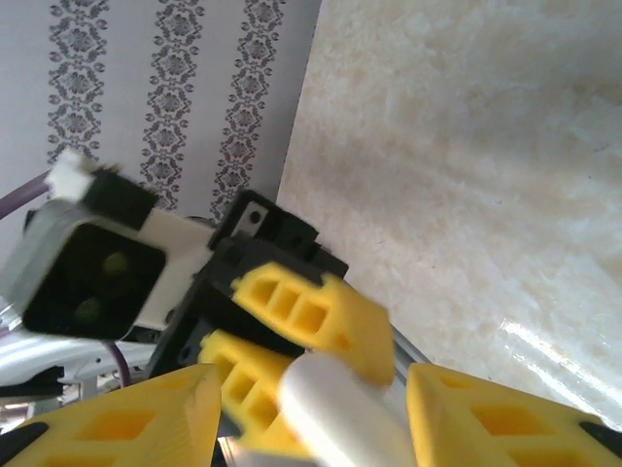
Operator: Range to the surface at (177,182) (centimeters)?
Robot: 70.3 cm.
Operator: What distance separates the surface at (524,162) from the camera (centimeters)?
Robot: 31.9 cm.
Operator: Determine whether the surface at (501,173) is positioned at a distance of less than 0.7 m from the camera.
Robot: Yes.
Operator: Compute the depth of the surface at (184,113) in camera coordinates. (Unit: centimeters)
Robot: 66.2 cm.
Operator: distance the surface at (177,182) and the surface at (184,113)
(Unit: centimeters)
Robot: 12.4 cm.
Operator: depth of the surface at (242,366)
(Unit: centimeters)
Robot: 13.5 cm.
